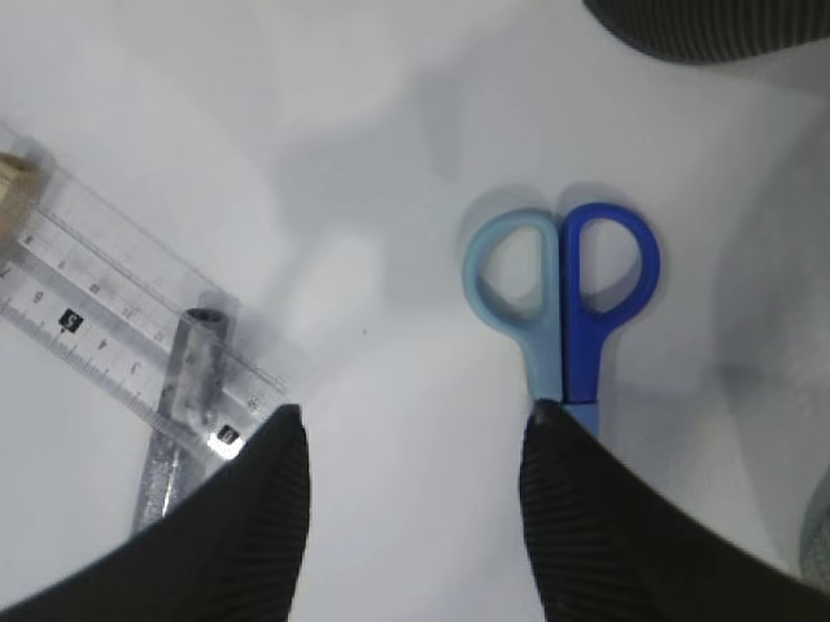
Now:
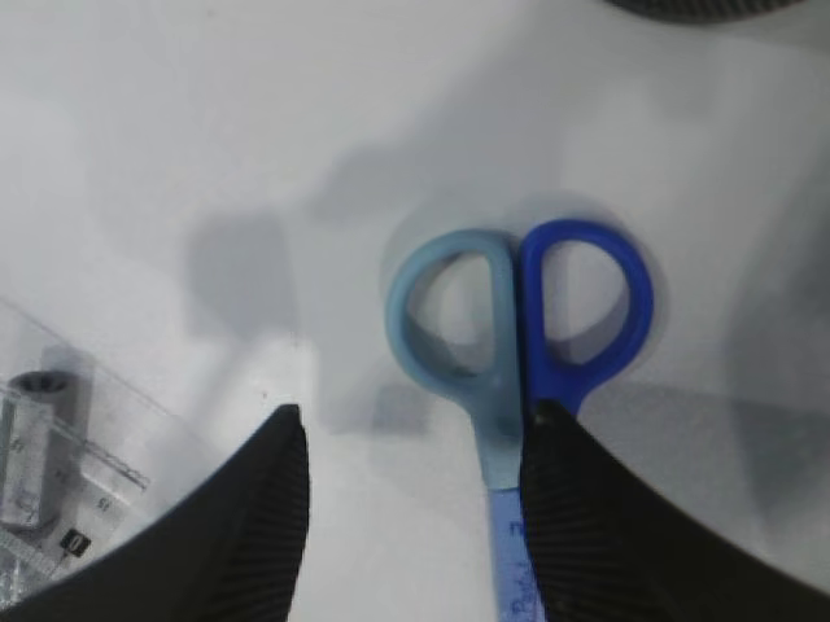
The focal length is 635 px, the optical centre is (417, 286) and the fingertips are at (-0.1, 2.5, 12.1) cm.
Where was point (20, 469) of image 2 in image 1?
[190, 378]
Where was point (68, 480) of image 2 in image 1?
[225, 386]
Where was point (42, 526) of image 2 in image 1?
[203, 422]
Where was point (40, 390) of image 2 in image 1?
[204, 320]
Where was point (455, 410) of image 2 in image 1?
[510, 345]
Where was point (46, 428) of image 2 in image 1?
[209, 347]
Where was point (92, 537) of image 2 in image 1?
[240, 432]
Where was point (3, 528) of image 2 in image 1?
[173, 423]
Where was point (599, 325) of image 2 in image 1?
[619, 284]
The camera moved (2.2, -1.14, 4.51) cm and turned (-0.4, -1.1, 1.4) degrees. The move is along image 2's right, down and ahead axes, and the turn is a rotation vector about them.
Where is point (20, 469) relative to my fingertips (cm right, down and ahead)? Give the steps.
In image 1: (190, 378)
Lens distortion: small
With the camera's turn undone = (190, 378) rotated by (0.4, 1.1, -1.4) degrees = (206, 378)
Parallax in x = 206 − 20 = 186 px
Pixels from centre = 206 − 417 = -211 px
Depth = (focal length × move right − pixels from centre × move ahead) / parallax = (635 × 2.2 − (-211) × 4.51) / 186 = (1397 − (-951.61)) / 186 = 2348.61 / 186 = 12.6 cm
Right of the camera = (x − centre x) × depth / focal length = (20 − 417) × 12.6 / 635 = -7.9 cm
Down from the camera = (y − centre y) × depth / focal length = (469 − 286) × 12.6 / 635 = 3.6 cm
Offset = (right, down, depth) − fingertips = (-7.9, 3.6, 12.6) − (-0.1, 2.5, 12.1) = (-7.8, 1.1, 0.5) cm
If I closed now, would that point be between the fingertips? no
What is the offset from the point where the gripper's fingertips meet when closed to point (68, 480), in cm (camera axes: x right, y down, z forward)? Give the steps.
In image 1: (225, 386)
Lens distortion: small
With the camera's turn undone = (225, 386) rotated by (0.4, 1.1, -1.4) degrees = (241, 385)
Parallax in x = 241 − 68 = 173 px
Pixels from centre = 241 − 417 = -176 px
Depth = (focal length × move right − pixels from centre × move ahead) / parallax = (635 × 2.2 − (-176) × 4.51) / 173 = (1397 − (-793.76)) / 173 = 2190.76 / 173 = 12.7 cm
Right of the camera = (x − centre x) × depth / focal length = (68 − 417) × 12.7 / 635 = -7.0 cm
Down from the camera = (y − centre y) × depth / focal length = (480 − 286) × 12.7 / 635 = 3.9 cm
Offset = (right, down, depth) − fingertips = (-7.0, 3.9, 12.7) − (-0.1, 2.5, 12.1) = (-6.9, 1.4, 0.6) cm
If I closed now, would that point be between the fingertips? no
